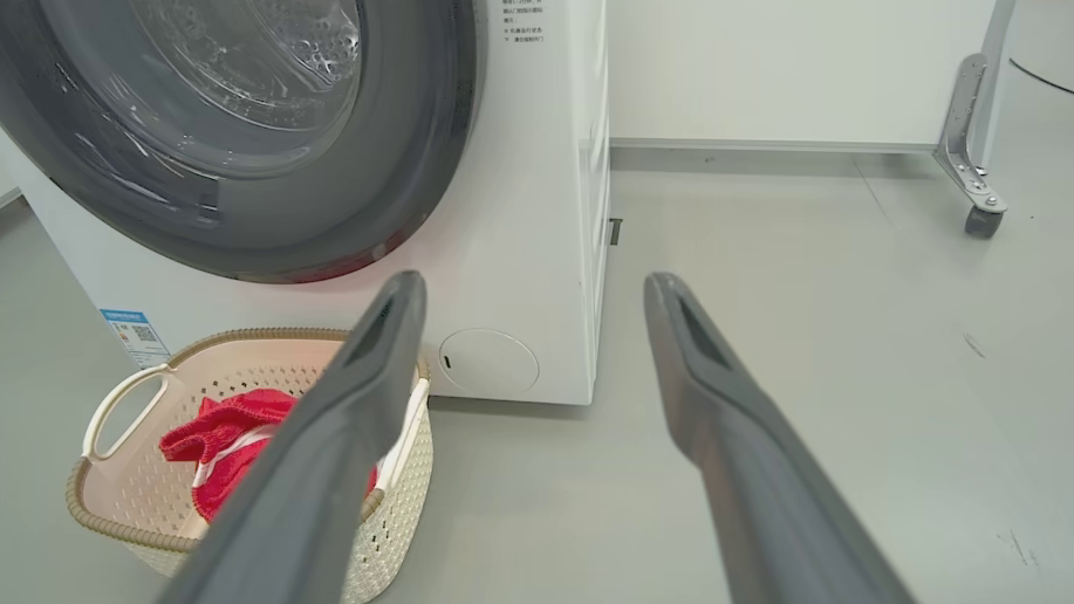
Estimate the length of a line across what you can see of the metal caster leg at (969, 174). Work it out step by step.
Real span ≈ 23.6 cm
Opposite edges: (956, 80), (978, 235)
Span in the image = √((978 − 956)² + (235 − 80)²) = 157 px
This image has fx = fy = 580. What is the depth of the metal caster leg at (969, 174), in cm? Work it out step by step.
Distance = focal length × real span / span in the image = 580 × 23.6 / 157 = 87.2 cm
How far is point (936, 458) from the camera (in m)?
0.543
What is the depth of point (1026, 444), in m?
0.543
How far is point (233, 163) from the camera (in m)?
0.513
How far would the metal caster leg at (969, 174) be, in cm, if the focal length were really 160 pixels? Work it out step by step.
Distance = focal length × real span / span in the image = 160 × 23.6 / 157 = 24.1 cm
